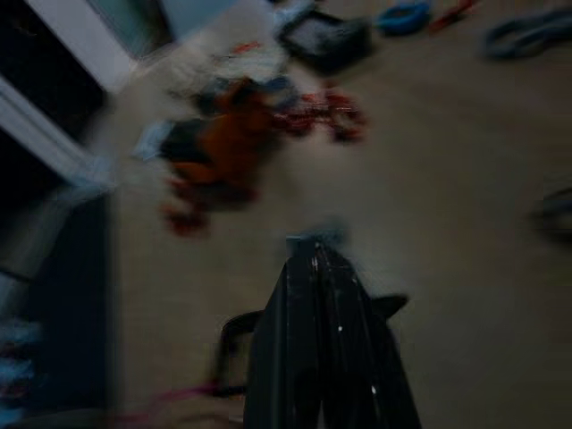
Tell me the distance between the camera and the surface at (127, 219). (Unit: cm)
The surface at (127, 219) sits about 53.4 centimeters away.
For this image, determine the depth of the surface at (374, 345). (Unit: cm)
About 6.8 centimeters from the camera.
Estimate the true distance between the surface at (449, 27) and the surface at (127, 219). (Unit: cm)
Looks like 53.6 centimeters.
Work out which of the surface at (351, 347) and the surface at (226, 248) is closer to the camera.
The surface at (351, 347) is closest.
